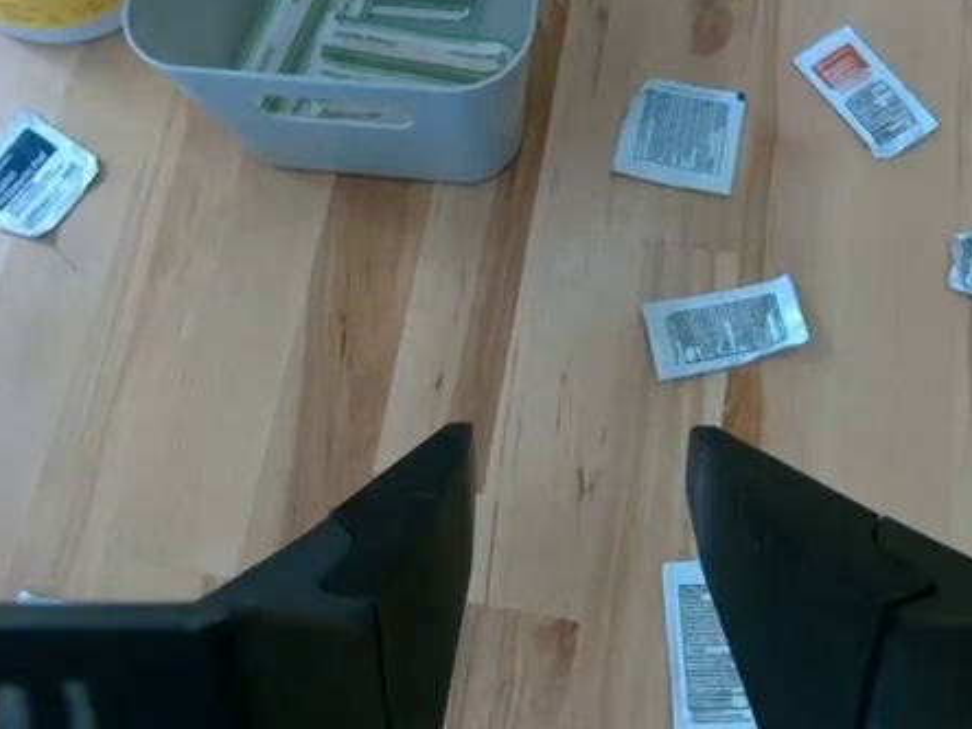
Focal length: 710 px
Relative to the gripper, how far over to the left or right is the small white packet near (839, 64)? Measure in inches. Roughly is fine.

5 in right

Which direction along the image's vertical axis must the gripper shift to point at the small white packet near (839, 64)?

up

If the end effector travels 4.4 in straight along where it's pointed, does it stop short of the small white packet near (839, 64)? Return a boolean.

true

